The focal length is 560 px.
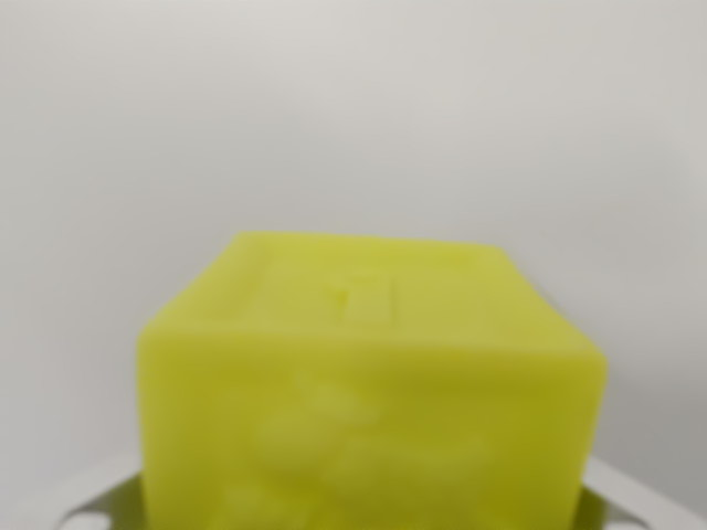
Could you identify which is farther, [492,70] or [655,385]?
[655,385]

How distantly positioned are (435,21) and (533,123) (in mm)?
37

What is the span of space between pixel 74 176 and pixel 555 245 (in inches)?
5.31

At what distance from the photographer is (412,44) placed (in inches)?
5.69

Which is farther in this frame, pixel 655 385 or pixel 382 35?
pixel 655 385

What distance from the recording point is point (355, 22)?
143 mm

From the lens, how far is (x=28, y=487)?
0.596ft

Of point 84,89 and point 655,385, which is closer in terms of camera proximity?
point 84,89

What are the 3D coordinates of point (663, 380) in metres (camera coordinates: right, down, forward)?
(0.091, 0.034, 0.171)

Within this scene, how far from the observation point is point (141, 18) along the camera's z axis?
0.143 m

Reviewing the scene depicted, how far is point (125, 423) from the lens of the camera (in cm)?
17.6

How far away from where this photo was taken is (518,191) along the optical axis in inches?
6.11

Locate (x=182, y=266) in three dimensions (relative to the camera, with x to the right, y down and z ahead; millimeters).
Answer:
(-52, 0, 161)

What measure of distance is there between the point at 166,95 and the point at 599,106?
0.114 metres

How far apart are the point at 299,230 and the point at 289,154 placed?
0.021 metres

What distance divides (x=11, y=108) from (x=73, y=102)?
0.017 m

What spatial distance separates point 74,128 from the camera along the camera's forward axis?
151 mm

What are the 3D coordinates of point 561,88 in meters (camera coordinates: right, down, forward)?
(0.052, -0.047, 0.148)

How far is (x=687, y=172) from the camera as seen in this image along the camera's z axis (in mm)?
154

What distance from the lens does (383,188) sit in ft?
0.508

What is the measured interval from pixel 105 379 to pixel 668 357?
6.70 inches
